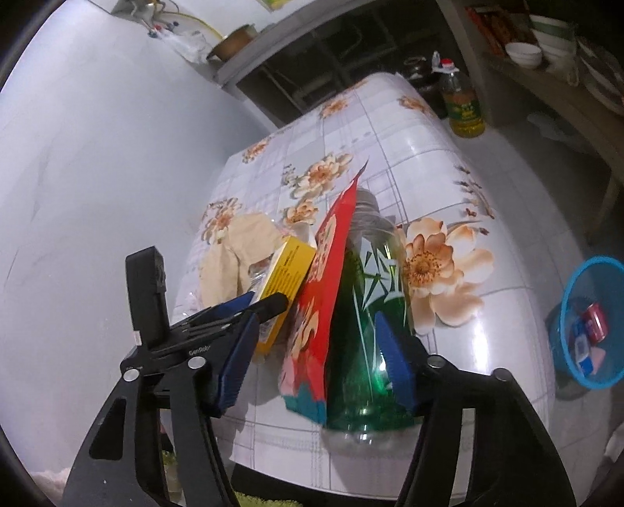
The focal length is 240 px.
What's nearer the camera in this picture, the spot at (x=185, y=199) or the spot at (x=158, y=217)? The spot at (x=158, y=217)
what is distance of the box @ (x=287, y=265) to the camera 218 mm
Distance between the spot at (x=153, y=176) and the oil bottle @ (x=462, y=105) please 1085 mm
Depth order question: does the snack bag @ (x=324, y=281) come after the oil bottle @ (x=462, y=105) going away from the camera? Nope
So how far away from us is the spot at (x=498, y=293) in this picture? 147 mm
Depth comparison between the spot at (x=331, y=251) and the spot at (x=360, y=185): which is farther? The spot at (x=360, y=185)
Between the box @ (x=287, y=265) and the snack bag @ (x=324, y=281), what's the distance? 74 mm
